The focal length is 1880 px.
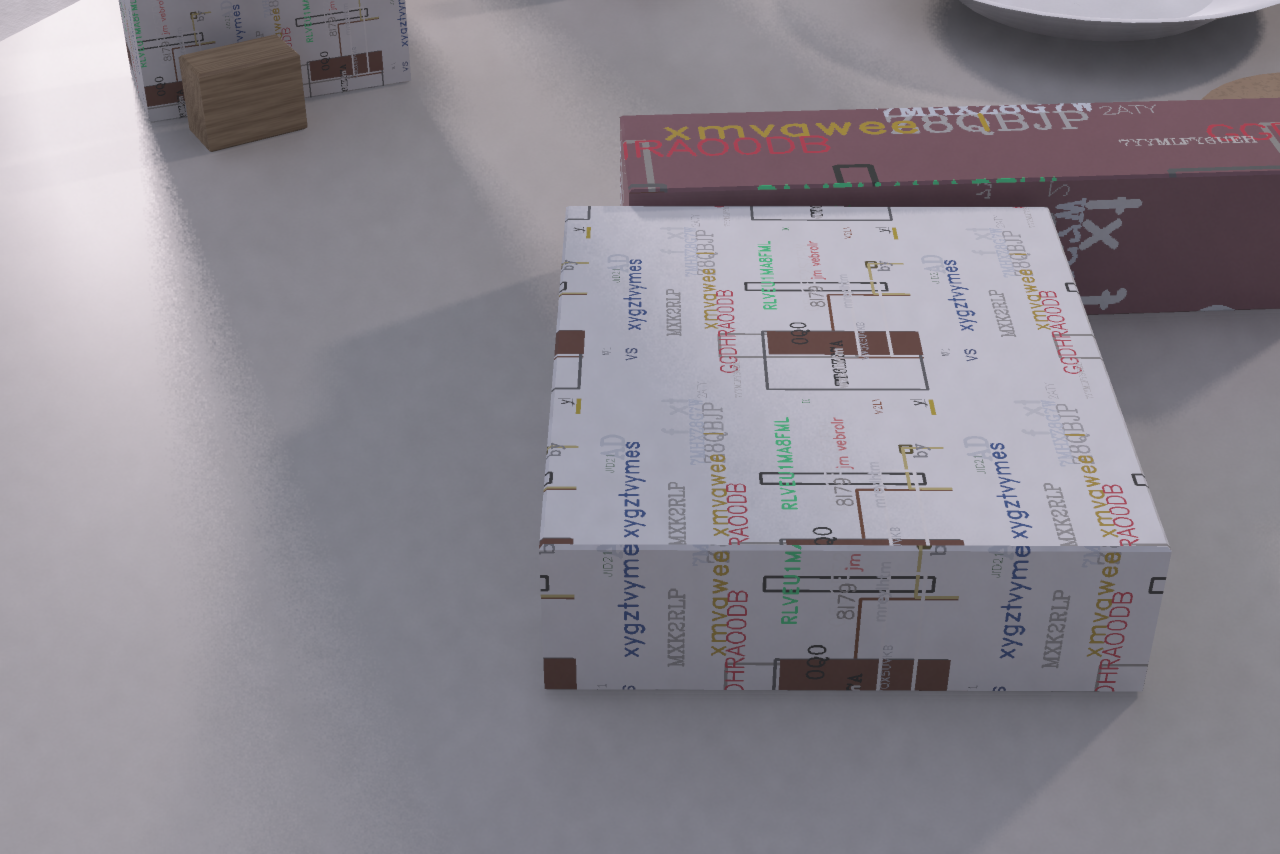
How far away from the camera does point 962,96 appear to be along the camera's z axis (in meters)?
0.636

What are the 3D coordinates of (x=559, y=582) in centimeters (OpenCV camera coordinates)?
(-1.6, 3.1, 37.9)

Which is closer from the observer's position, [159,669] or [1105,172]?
[159,669]

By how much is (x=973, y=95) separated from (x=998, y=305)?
20.6 centimetres

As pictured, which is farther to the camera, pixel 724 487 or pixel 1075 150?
pixel 1075 150

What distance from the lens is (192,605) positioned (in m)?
0.420

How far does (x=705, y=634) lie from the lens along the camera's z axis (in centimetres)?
38.7

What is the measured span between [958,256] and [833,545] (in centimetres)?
12.2

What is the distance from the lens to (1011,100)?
0.633 meters

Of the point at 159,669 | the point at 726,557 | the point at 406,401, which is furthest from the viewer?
the point at 406,401

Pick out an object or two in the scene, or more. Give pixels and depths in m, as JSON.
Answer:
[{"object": "box", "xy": [837, 458], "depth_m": 0.399}]

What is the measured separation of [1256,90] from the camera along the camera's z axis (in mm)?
630

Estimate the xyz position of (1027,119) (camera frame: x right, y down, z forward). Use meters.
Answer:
(0.108, -0.086, 0.523)

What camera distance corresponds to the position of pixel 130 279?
537mm

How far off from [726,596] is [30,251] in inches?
10.73

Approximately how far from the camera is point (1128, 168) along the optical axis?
499 millimetres

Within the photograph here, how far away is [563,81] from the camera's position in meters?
0.645

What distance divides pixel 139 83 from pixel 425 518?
9.96 inches
